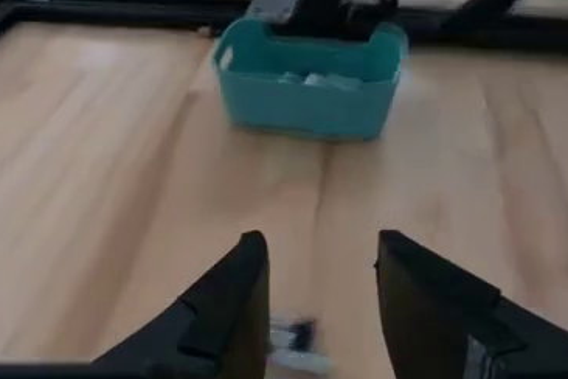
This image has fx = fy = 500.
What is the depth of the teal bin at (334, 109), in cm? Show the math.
Actual span: about 13.7 cm
Edges: (218, 76), (397, 82)
Apparent span = sqrt((397 - 218)^2 + (82 - 76)^2) = 179 px
Depth = focal length * actual span / apparent span = 500 * 13.7 / 179 = 38.3 cm
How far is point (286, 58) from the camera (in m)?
0.481
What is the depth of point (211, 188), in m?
0.385
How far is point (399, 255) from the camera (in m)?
0.090
